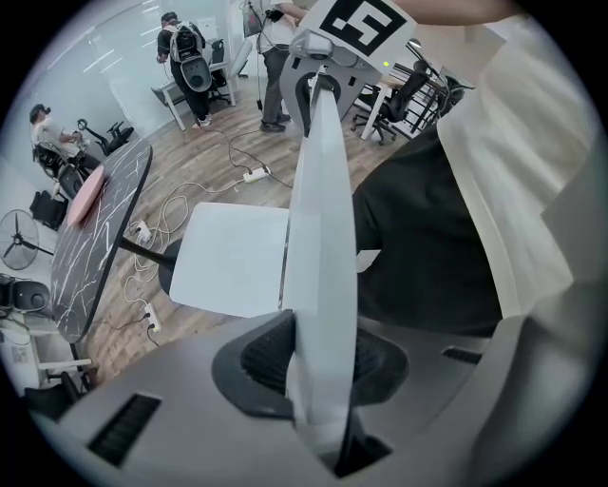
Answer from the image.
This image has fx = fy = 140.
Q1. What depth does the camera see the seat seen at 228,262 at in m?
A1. 0.431

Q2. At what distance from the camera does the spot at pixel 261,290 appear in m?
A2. 0.417

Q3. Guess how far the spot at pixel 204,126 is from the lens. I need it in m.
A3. 1.420

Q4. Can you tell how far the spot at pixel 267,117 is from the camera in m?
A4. 1.273

